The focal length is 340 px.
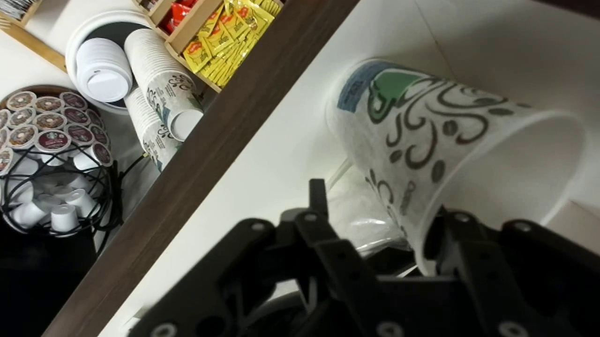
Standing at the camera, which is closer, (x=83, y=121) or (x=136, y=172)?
(x=83, y=121)

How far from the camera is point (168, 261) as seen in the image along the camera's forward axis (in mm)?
230

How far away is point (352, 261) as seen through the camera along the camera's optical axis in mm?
94

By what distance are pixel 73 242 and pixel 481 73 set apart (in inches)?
29.02

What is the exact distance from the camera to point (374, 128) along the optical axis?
0.551 ft

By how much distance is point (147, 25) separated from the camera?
70.2cm

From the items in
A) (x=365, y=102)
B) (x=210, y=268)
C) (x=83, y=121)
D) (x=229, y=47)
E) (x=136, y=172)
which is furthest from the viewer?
(x=136, y=172)

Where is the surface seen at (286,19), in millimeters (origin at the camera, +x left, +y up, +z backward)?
(10, 95, -216)

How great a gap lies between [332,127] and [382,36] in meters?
0.06

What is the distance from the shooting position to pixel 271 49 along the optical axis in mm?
217

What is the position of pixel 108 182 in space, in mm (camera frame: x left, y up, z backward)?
(412, -27, -732)

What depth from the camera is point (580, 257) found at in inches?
4.02

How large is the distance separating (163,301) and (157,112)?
20.70 inches

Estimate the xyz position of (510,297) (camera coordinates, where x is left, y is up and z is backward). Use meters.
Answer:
(-0.047, -0.029, -0.078)

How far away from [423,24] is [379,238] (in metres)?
0.14

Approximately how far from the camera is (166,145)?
57.5 centimetres

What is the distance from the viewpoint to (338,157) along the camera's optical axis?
0.832 ft

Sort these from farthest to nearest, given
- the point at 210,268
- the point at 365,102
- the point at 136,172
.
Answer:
the point at 136,172 > the point at 365,102 > the point at 210,268

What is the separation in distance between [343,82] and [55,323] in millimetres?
294

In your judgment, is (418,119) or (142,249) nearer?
(418,119)

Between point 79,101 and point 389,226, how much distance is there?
723 mm

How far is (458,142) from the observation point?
125mm
